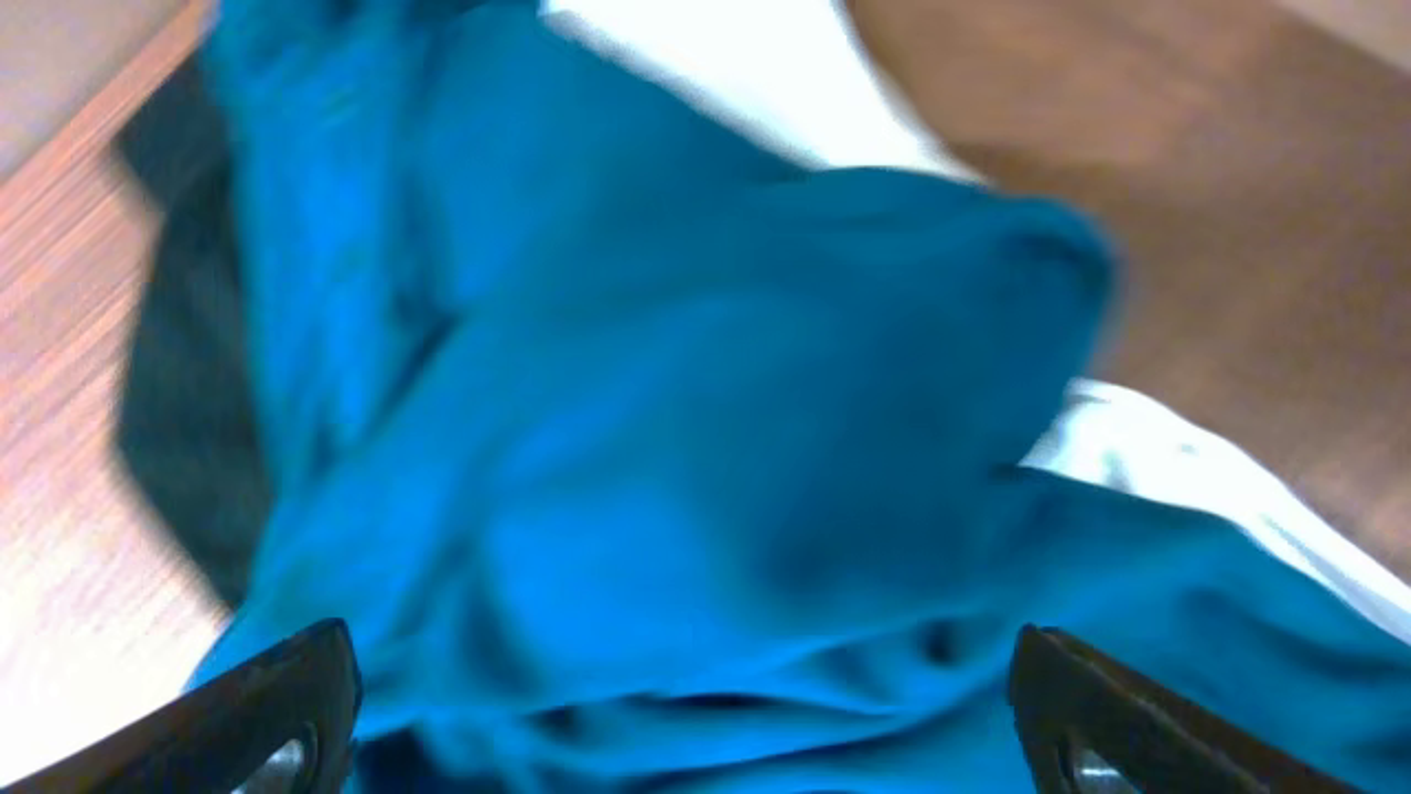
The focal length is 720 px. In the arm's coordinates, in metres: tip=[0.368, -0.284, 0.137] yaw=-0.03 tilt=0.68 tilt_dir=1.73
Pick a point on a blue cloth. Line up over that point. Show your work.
Blue cloth: pixel (664, 367)
Spot straight below the gripper: (759, 612)
Offset right in the picture ~ -0.027 m
Offset up in the picture ~ 0.070 m
Picture right, in the arm's axes = (cos(yaw), sin(yaw)) = (cos(-0.03), sin(-0.03)) = (1.000, -0.030)
Picture up, in the arm's axes = (-sin(yaw), cos(yaw)) = (0.030, 1.000)
Move = offset right * picture right + offset up * picture up = -0.027 * (1.000, -0.030) + 0.070 * (0.030, 1.000) = (-0.025, 0.071) m
Target = tip + move = (0.368, -0.284) + (-0.025, 0.071) = (0.343, -0.213) m
Distance to move = sqrt((-0.025)**2 + 0.071**2) = 0.075 m
Lined up already (within 0.02 m)? 0.075 >= 0.02, so no
